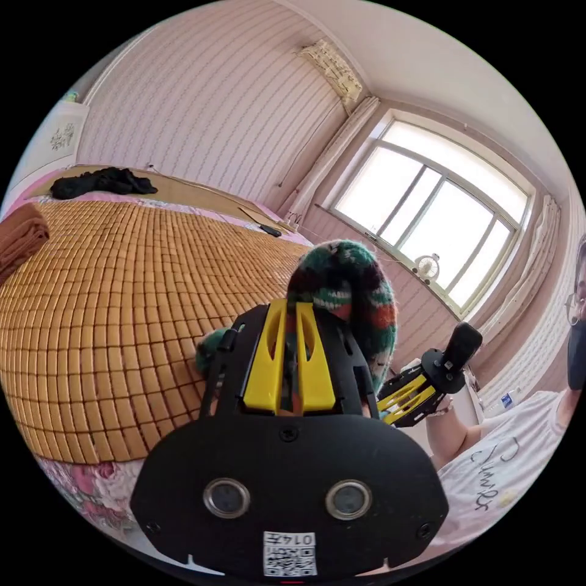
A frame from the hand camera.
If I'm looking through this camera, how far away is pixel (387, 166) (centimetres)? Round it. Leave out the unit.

183

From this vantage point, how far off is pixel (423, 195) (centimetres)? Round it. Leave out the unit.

159

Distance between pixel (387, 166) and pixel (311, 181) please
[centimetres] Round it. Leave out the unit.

118

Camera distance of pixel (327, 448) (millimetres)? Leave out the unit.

41

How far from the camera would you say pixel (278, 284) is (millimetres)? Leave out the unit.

684

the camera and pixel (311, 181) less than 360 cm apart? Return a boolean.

True

